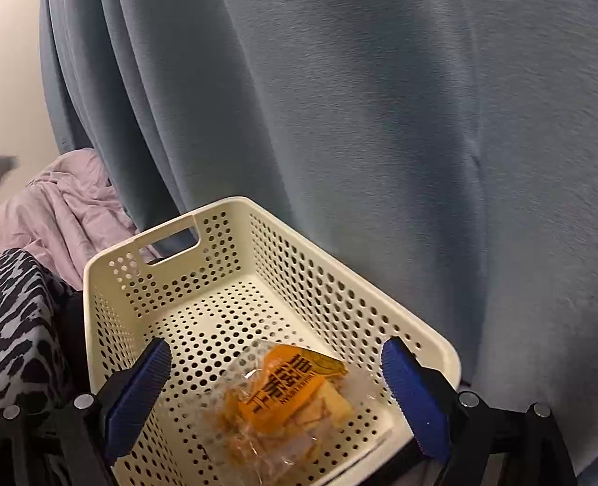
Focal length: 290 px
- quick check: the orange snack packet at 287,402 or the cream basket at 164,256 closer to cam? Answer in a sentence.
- The orange snack packet is nearer.
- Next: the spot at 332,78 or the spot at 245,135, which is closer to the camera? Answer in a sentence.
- Pretty sure it's the spot at 332,78.
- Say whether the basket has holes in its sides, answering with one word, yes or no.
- Yes
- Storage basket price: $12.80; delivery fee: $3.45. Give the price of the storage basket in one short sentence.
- The storage basket costs $12.80.
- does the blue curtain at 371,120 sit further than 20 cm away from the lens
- No
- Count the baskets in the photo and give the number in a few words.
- One basket.
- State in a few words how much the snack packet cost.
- Can't tell from the photo.
